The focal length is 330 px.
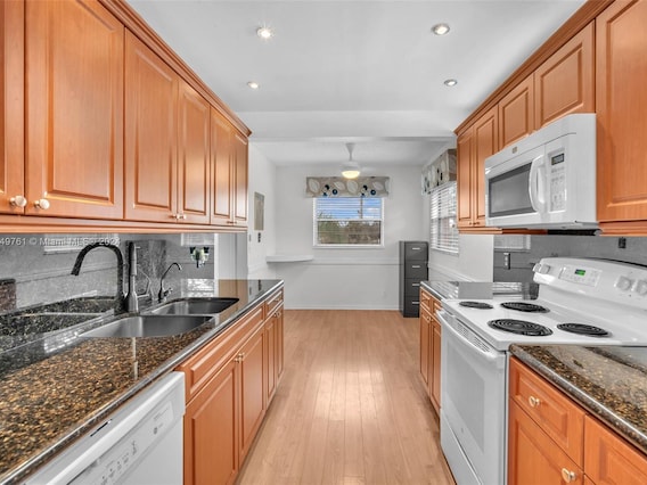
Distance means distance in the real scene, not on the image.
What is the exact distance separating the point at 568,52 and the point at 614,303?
1148 millimetres

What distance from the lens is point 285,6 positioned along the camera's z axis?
175cm

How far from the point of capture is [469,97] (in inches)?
110

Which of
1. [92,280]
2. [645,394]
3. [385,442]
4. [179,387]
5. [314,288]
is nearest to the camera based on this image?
[645,394]

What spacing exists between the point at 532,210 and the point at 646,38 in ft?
2.53

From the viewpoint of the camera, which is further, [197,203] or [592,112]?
[197,203]

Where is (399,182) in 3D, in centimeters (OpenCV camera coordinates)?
(136, -107, 585)

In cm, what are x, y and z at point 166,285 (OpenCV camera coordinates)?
(-114, 31, 248)

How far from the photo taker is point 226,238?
12.9 ft

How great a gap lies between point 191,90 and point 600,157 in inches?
79.9

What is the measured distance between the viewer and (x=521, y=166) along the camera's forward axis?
1711 mm

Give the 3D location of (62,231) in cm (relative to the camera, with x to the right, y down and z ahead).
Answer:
(-80, -3, 106)

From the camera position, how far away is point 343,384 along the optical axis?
119 inches

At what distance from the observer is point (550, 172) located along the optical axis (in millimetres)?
1448

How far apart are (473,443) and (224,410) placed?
1.20 metres

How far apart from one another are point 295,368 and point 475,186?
243cm

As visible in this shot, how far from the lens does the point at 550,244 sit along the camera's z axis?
7.18 feet

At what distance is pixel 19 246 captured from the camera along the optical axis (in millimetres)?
1358

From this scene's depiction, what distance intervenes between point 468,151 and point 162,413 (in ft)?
8.61

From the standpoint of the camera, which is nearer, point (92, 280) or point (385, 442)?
point (92, 280)

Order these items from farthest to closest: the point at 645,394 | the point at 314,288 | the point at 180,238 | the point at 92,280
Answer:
the point at 314,288 > the point at 180,238 > the point at 92,280 > the point at 645,394

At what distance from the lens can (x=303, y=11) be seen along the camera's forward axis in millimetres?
1779

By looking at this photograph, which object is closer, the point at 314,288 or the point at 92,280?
the point at 92,280
